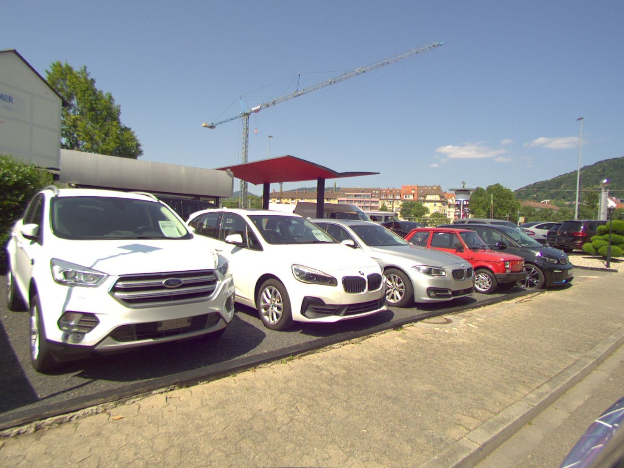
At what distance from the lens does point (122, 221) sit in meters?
5.01

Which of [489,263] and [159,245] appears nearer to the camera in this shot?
[159,245]

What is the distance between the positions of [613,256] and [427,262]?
16.3m

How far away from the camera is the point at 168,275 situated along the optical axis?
331cm

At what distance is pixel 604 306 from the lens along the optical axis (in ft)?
25.6

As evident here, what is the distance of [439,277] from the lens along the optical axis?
6295 mm

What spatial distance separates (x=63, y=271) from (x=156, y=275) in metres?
0.74

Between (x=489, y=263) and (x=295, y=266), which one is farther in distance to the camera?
(x=489, y=263)

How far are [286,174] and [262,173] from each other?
161 centimetres

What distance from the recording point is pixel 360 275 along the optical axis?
4938 mm

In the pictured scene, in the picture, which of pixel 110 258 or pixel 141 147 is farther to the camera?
pixel 141 147

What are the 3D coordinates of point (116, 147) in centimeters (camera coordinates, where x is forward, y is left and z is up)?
(4293, 2222, 943)

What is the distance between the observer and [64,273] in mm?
3163

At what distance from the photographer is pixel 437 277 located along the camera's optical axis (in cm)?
626

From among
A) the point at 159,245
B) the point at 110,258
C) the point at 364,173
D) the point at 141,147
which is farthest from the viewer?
the point at 141,147

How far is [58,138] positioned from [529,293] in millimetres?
44542

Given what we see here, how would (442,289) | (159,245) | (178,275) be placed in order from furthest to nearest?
(442,289) → (159,245) → (178,275)

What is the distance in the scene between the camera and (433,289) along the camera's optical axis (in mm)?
6273

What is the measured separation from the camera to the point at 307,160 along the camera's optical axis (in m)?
19.1

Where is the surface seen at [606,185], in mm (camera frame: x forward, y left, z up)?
(28248, -20814, 3338)

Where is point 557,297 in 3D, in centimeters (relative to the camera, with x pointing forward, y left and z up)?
(858, -527, -131)

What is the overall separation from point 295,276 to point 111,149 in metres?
42.3

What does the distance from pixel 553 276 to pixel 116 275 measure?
10.3m
